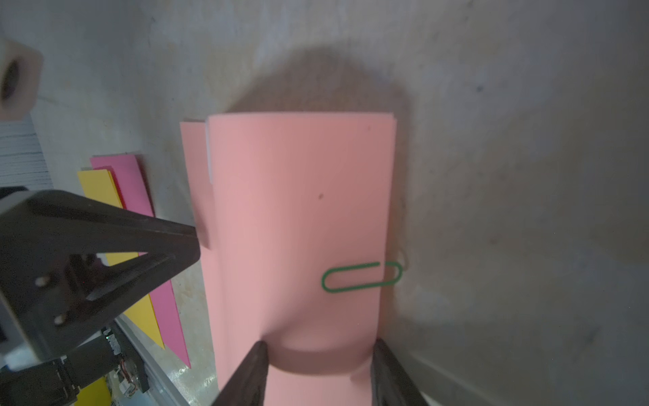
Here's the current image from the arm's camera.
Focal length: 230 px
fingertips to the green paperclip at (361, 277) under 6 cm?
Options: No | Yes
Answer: Yes
